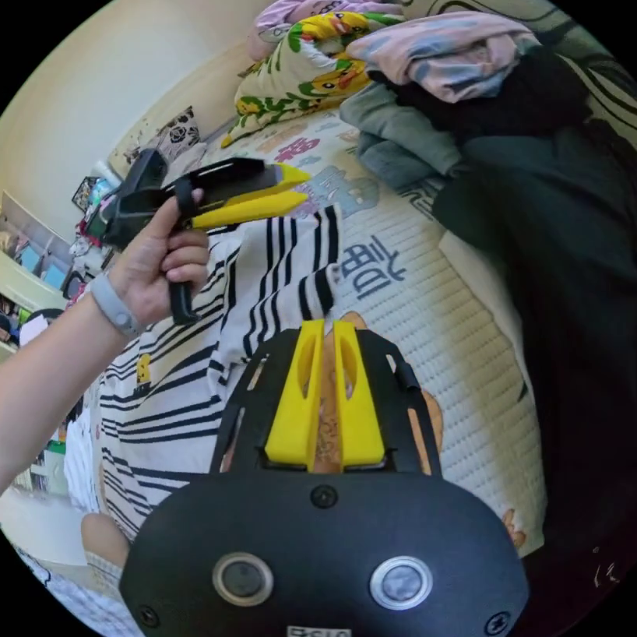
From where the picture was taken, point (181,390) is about 11.8 inches away.
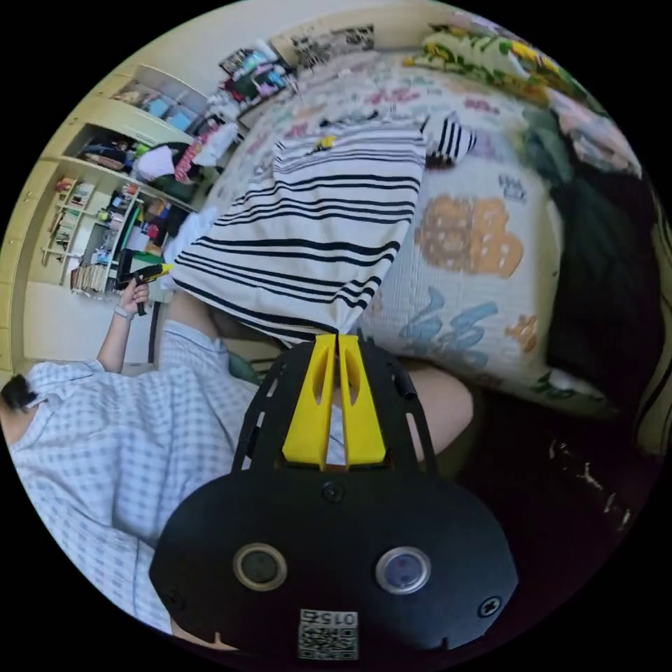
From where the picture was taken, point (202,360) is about 15.6 inches away.
